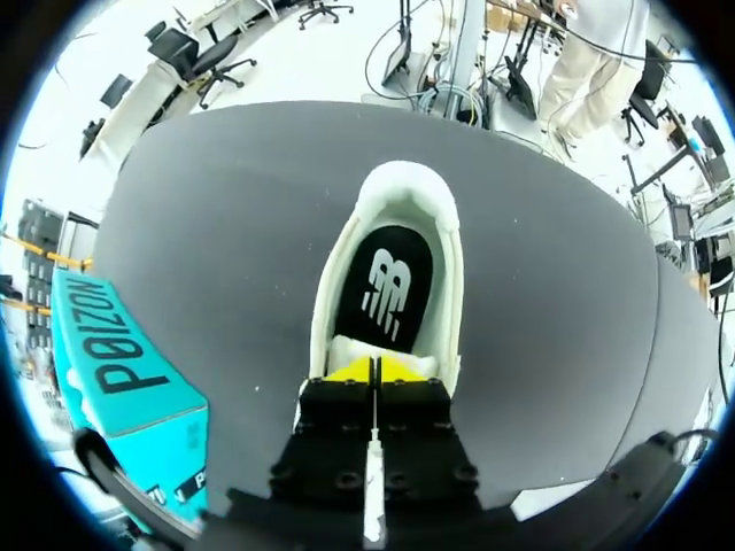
distance from camera to pixel [224, 310] ... 8.9in
distance from camera to pixel [240, 344] ... 8.5in
distance from camera to pixel [236, 257] ... 9.2in
distance from camera to the white collar at [397, 183] ... 4.2in
distance from camera to pixel [357, 165] ... 9.3in
distance from camera to pixel [335, 83] ... 48.6in
pixel [342, 98] z-depth ... 47.0in
lens-to-pixel [213, 93] distance ... 55.4in
